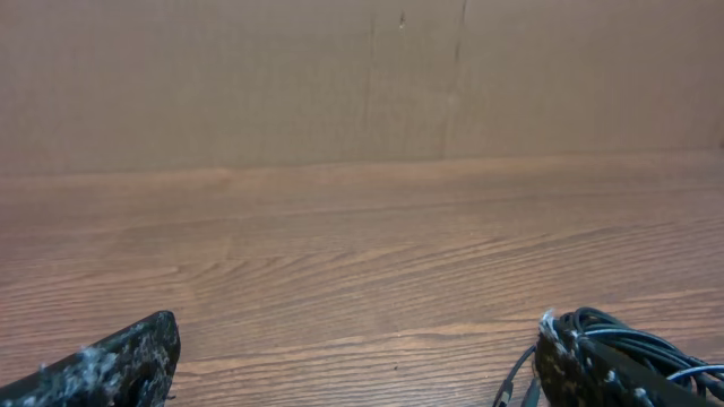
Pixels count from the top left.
Going by depth from the camera, is point (291, 121) the nearer one relative to point (421, 234)?
no
What depth would a depth sensor at the camera report for point (187, 55) in cm? Tell me briefly.
Its depth is about 51.0 cm.
Which is more close to camera, point (316, 129) or point (674, 320)? Tell me briefly.
That would be point (674, 320).
Camera-to-point (506, 330) range in cm? Tell me briefly.
Roughly 32.2 cm.
Report the depth value at point (397, 193). Measure in cm. Tell me briefly.
That's 53.9 cm.
Quick check: how far is point (506, 330) from point (674, 320) in cm? Tell me briefly.
Roughly 16.8 cm.
